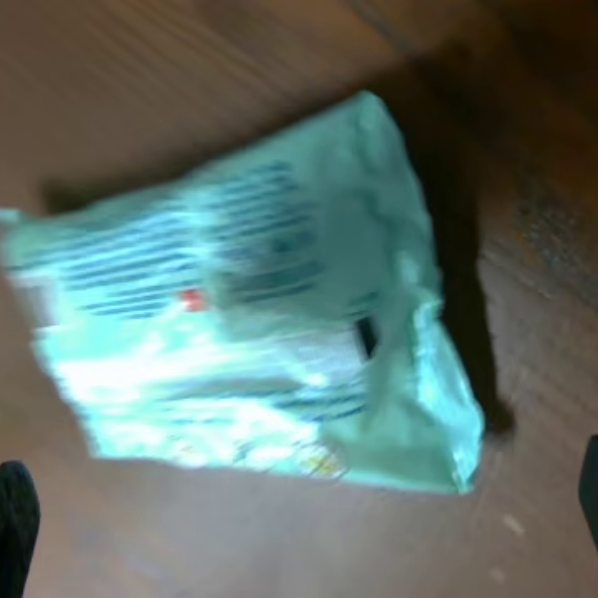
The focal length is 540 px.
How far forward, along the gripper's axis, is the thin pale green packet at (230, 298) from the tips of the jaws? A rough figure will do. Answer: 3 centimetres
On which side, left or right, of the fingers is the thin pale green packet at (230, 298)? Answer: left
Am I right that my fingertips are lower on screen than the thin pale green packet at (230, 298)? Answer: yes
